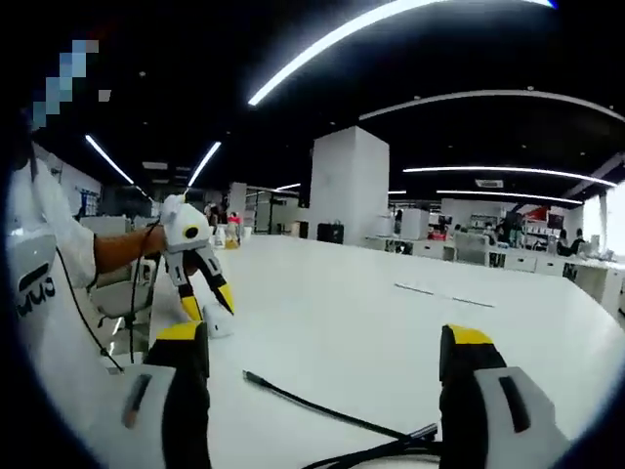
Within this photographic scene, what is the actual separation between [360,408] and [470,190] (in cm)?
637.8

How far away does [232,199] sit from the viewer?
542.3 centimetres

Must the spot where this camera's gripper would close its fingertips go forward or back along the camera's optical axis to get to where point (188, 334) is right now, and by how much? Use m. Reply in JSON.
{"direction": "back", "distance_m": 0.048}

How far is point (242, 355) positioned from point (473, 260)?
2203 mm

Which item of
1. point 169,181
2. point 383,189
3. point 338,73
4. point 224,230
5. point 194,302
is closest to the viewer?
point 194,302

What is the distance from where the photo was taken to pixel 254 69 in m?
1.928

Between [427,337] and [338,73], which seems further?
[338,73]

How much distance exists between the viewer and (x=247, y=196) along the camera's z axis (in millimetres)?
5660

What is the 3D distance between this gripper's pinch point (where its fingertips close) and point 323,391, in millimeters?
109

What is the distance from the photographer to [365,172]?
3.329 m

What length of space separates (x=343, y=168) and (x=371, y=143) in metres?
0.780

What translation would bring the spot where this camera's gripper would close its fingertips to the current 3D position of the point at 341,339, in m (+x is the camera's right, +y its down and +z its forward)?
(0.015, 0.094, 0.151)

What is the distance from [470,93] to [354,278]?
2.906m

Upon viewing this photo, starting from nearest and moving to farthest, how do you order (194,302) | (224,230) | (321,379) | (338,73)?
(321,379), (194,302), (224,230), (338,73)

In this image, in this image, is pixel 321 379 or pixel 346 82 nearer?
pixel 321 379

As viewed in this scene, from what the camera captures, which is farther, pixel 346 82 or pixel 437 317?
pixel 346 82

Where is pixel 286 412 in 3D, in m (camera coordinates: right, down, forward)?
(-0.033, 0.157, 0.134)

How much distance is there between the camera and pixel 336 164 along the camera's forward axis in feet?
11.295

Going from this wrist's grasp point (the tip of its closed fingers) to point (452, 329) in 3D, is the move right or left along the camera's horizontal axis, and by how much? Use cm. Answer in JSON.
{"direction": "right", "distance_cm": 5.7}

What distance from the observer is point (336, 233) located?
10.488 ft

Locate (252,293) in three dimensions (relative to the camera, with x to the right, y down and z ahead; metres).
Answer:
(-0.163, 0.126, 0.440)

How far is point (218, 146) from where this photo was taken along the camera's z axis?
13.273 ft

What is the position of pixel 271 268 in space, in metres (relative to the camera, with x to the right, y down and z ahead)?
(-0.184, 0.106, 0.713)

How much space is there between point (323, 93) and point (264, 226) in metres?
3.767

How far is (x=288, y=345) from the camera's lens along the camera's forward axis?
0.835 feet

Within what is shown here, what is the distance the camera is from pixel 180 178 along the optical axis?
17.432ft

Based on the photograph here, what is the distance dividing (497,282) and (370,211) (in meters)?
3.002
